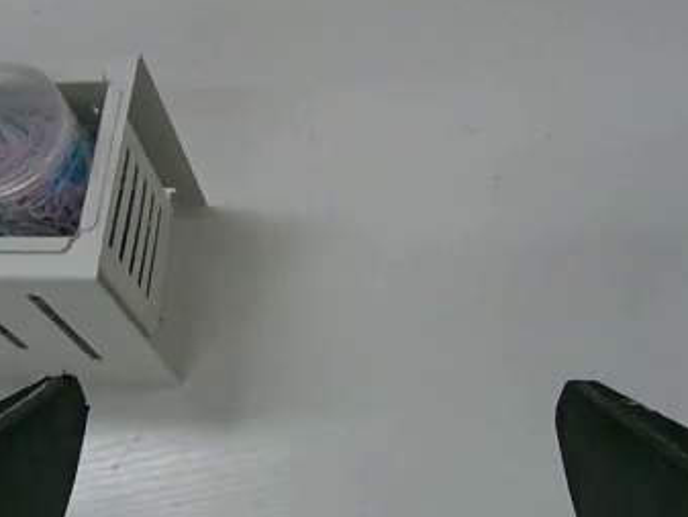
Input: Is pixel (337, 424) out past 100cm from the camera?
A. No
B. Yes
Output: A
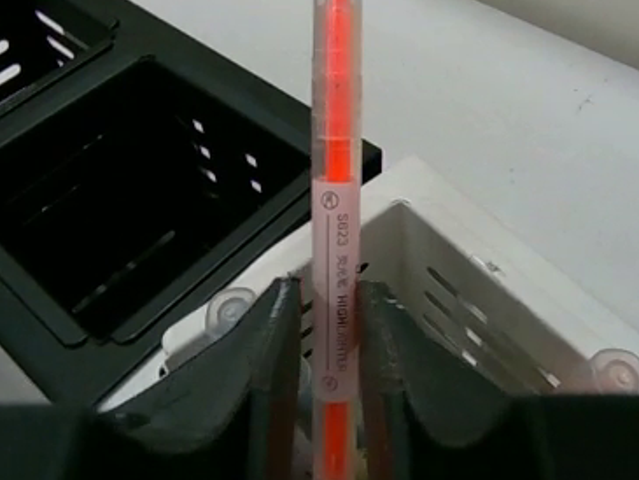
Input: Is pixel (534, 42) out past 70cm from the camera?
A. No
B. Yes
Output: A
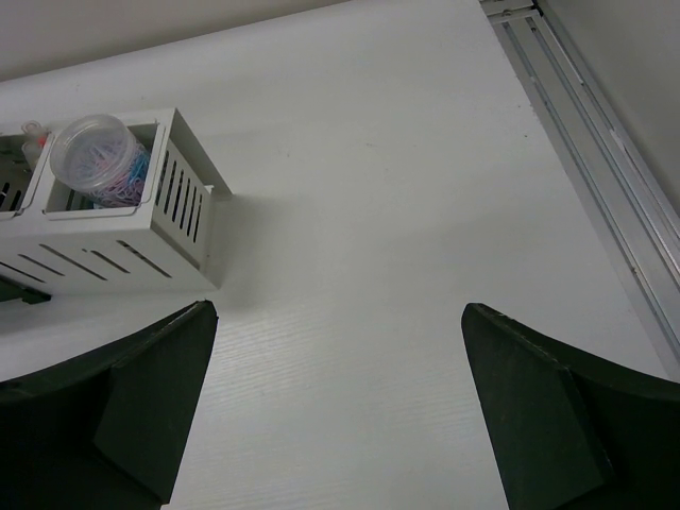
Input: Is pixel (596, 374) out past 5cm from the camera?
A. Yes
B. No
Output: A
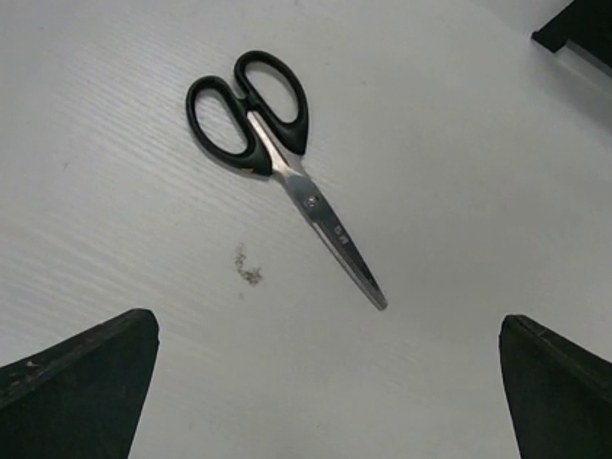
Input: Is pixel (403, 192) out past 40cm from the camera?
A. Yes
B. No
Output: B
